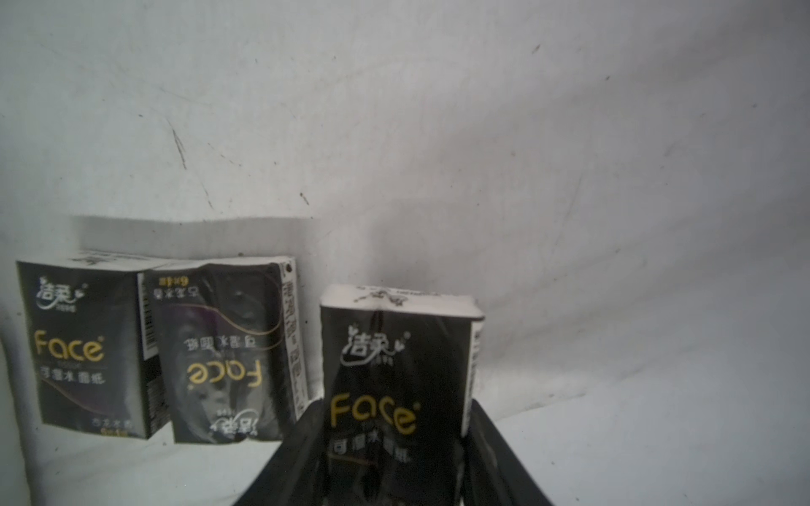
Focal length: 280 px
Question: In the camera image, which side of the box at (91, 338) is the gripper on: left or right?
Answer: right

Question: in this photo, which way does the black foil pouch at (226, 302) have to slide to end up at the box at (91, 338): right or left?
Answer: left

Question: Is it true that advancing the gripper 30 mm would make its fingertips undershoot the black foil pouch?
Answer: no

